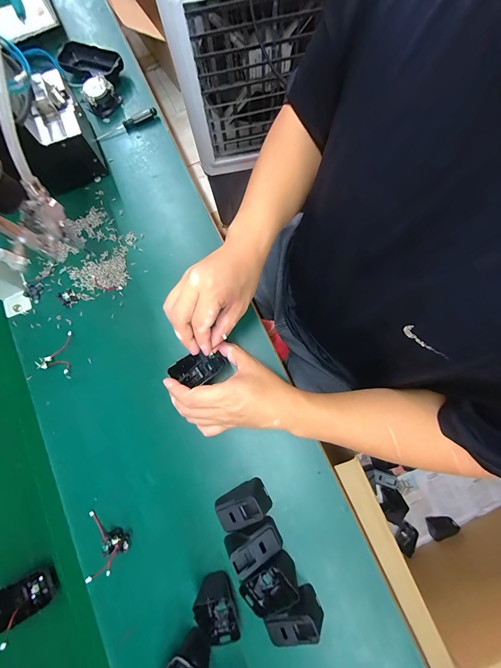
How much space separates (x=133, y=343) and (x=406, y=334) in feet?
1.213

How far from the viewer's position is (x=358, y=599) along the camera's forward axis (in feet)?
1.222

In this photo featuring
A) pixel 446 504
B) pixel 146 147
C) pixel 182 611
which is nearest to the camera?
pixel 182 611

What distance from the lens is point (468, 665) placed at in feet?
1.467

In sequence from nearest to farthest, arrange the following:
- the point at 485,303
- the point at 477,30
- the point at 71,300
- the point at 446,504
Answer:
1. the point at 477,30
2. the point at 485,303
3. the point at 71,300
4. the point at 446,504

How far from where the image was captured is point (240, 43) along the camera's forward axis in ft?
1.999

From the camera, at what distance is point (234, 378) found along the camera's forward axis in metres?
0.352

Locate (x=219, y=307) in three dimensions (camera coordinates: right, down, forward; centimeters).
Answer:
(-3.5, -3.0, 32.1)

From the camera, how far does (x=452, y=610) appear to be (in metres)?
0.545

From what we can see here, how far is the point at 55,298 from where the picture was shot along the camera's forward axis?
0.439m

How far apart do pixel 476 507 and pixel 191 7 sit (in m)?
1.252

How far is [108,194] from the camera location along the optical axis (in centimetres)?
47.0

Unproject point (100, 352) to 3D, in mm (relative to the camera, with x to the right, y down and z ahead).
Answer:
(-224, 27, 429)

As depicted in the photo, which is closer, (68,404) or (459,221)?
(459,221)

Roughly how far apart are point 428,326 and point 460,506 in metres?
0.777

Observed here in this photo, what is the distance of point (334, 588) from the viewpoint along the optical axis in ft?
1.206

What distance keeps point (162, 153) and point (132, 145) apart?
0.053m

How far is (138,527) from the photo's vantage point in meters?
0.376

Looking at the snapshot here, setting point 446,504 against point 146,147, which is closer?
point 146,147

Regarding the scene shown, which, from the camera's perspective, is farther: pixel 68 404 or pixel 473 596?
pixel 473 596

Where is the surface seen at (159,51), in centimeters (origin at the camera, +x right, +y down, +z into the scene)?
(-44.5, -138.3, 141.2)

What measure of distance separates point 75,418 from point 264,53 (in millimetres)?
800

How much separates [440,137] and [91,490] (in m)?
0.520
